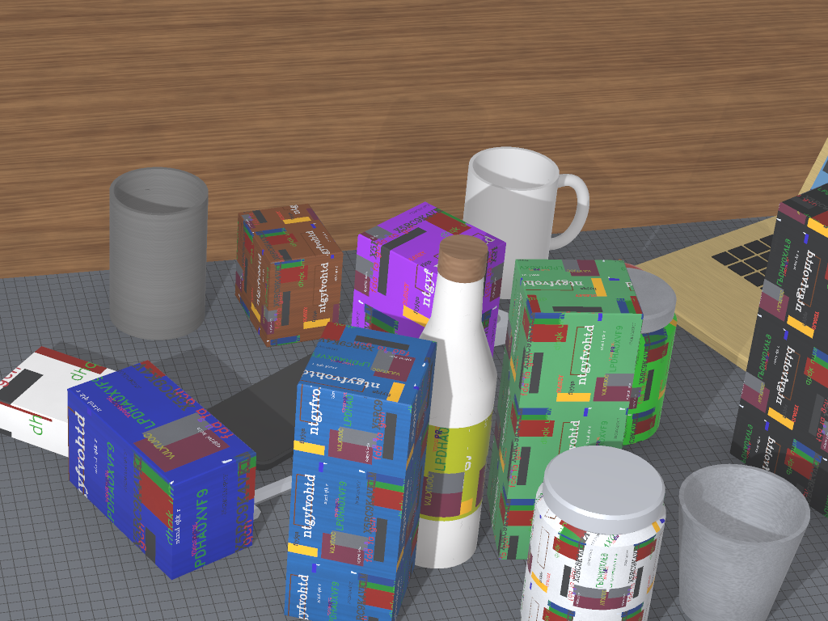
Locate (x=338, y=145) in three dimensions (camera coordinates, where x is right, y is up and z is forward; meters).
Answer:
(-0.127, 0.278, 3.454)

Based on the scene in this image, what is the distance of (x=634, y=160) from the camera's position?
3491mm

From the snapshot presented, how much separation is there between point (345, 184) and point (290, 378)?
6.016 ft

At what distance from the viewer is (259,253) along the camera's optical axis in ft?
5.090

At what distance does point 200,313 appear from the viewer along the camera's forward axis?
1583 millimetres

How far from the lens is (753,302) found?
166.0 cm

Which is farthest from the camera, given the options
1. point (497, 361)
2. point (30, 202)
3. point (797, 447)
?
point (30, 202)

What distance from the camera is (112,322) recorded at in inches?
62.31

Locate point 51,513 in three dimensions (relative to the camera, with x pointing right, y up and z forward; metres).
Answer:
(-0.244, -0.136, 1.383)

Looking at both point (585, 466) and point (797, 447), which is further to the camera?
point (797, 447)

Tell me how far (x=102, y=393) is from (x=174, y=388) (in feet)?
0.158

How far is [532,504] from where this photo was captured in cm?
135.5

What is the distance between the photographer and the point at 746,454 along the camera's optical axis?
148.8 cm

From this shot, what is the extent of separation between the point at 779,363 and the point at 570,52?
2.454 meters

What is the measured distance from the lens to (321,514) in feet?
4.148

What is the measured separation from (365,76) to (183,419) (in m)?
2.382

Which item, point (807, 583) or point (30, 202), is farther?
point (30, 202)

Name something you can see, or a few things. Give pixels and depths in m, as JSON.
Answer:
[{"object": "box", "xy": [559, 380], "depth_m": 1.302}, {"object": "cup", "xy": [731, 564], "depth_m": 1.291}]
